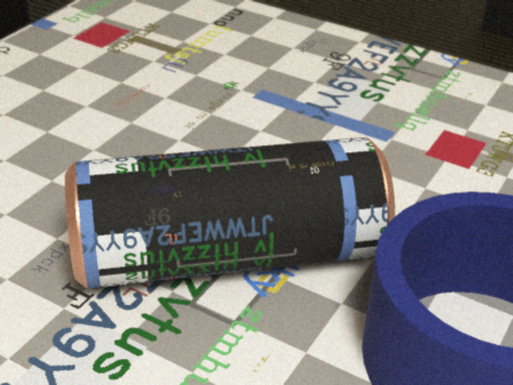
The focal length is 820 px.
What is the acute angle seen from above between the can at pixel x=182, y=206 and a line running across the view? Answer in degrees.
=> 11
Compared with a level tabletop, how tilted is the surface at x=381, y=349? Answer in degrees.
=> 90
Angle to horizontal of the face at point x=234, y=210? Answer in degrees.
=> 51
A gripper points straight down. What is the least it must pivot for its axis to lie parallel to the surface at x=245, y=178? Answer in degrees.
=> 66
